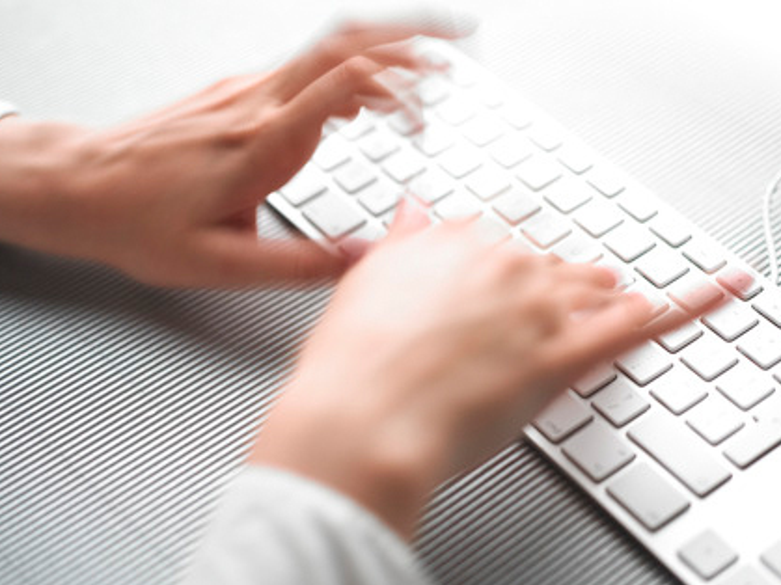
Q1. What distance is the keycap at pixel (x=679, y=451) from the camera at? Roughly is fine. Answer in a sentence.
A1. The camera is separated from the keycap at pixel (x=679, y=451) by 566 mm.

